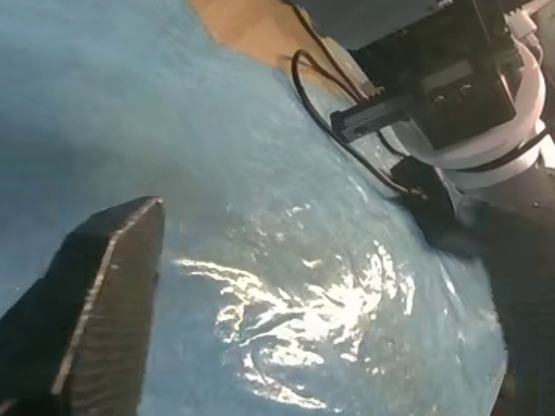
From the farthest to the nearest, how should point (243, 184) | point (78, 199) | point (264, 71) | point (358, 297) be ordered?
point (264, 71) → point (358, 297) → point (243, 184) → point (78, 199)

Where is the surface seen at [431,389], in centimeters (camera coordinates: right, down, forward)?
(10.5, 12.5, 41.7)

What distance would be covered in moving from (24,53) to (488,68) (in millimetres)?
191

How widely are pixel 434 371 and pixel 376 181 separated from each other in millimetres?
238

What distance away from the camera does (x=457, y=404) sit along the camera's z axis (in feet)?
1.456

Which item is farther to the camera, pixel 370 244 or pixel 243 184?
pixel 370 244

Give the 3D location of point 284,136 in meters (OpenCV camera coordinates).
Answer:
(0.006, -0.057, 0.477)

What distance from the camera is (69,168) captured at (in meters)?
0.229

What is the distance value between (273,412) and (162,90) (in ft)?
0.623

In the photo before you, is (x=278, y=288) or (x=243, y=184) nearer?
(x=278, y=288)

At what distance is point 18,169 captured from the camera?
0.671 ft

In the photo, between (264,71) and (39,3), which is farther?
(264,71)

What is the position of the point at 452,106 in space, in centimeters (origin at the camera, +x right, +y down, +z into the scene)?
(6.7, -3.9, 22.6)

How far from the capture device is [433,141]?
0.248 meters

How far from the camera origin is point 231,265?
290 millimetres

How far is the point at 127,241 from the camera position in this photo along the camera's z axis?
0.273 ft

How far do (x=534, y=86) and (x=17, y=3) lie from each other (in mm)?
235

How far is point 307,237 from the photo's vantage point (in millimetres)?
390

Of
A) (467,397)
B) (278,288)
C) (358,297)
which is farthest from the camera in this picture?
(467,397)

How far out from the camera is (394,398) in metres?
0.358

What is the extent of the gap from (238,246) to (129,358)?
8.86 inches

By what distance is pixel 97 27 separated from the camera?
322mm

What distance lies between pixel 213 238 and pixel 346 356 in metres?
0.108
